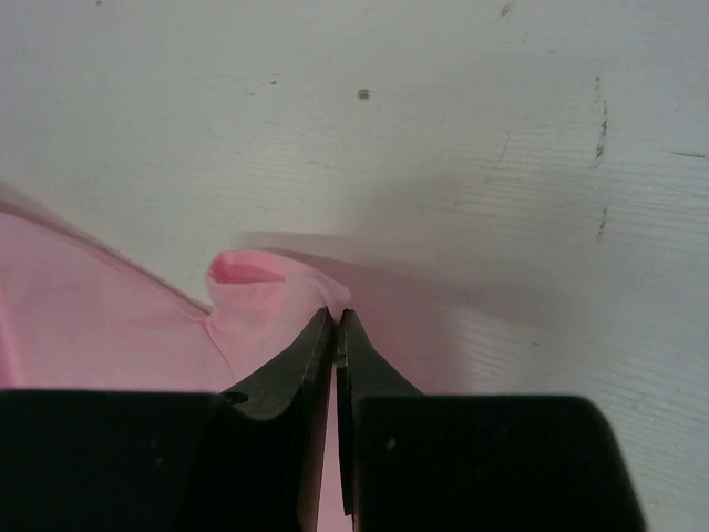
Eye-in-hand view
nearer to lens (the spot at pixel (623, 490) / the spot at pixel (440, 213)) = spot at pixel (623, 490)
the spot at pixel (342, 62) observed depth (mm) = 218
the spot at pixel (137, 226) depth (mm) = 294
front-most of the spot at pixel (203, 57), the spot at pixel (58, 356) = spot at pixel (203, 57)
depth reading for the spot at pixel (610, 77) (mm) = 172
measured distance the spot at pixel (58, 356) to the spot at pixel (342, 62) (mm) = 320
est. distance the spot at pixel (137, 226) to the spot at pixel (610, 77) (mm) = 283
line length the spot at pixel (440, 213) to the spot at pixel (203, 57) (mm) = 169
